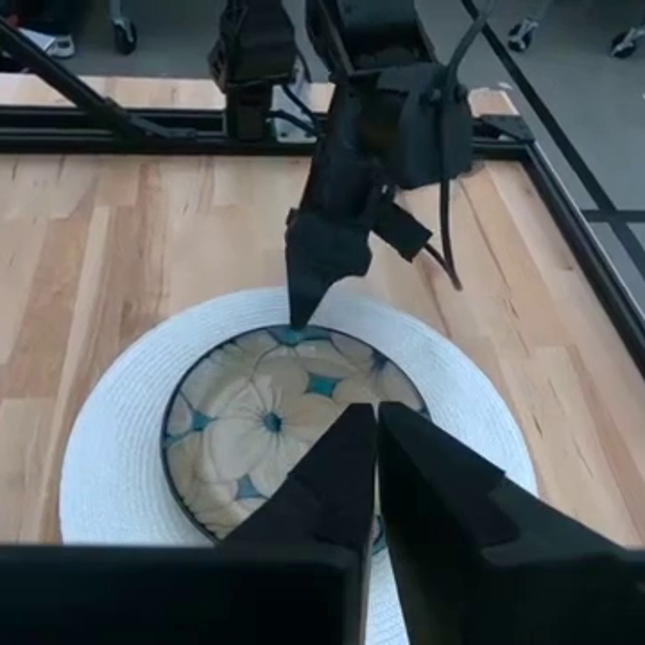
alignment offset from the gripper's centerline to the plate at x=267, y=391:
5.2 centimeters to the left / 17.0 centimeters down.
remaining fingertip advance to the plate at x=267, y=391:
34.8 centimeters.
